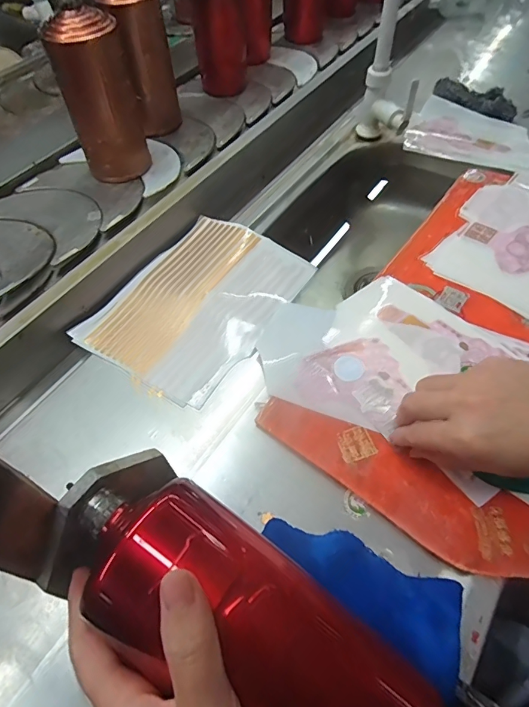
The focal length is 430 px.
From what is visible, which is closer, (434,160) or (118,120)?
(118,120)

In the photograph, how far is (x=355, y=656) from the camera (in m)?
0.212

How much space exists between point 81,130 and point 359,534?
1.790 ft

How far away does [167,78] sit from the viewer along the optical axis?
61.1cm

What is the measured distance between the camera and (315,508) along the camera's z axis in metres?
0.355

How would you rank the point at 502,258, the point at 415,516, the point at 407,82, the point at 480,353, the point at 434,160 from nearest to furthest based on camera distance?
the point at 415,516, the point at 480,353, the point at 502,258, the point at 434,160, the point at 407,82

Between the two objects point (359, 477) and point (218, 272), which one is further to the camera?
point (218, 272)

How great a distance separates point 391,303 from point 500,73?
0.628 m

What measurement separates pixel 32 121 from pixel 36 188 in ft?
0.593

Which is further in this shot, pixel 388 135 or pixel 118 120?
pixel 388 135

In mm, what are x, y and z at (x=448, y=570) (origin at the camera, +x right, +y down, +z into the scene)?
(136, 160, 322)

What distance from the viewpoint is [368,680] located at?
0.674ft

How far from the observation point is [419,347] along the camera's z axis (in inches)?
16.56

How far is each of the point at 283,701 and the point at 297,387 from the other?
250mm

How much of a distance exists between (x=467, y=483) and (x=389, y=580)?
11.1 centimetres

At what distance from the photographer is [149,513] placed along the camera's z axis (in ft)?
0.764

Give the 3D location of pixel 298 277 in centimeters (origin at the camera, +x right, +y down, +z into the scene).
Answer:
(4.1, -8.9, 51.5)

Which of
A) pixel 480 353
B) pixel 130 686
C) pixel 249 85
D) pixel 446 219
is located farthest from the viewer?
pixel 249 85

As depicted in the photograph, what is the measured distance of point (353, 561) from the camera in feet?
0.934

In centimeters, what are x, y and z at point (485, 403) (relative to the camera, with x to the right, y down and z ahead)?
(14.3, 3.3, 28.3)

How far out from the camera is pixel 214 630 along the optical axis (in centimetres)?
18.7

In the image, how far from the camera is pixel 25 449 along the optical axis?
38.3cm

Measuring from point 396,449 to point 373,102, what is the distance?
0.528 metres
